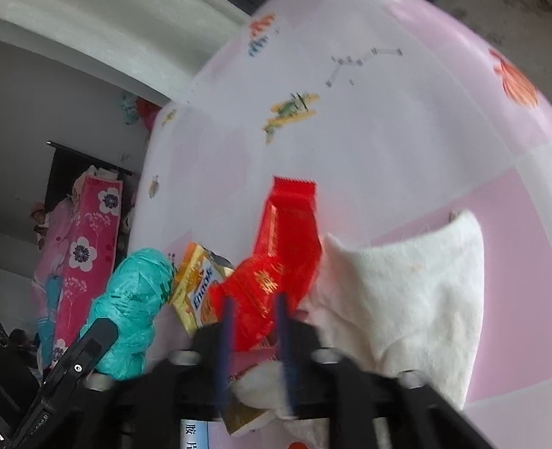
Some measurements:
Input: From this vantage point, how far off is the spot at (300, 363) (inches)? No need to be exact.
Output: ~3 in
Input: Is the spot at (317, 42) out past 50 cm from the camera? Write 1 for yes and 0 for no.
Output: 0
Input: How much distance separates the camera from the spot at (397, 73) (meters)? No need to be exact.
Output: ~0.18 m
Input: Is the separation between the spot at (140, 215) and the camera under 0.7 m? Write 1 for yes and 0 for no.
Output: 1
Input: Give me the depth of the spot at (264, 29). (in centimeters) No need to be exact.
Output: ~39 cm
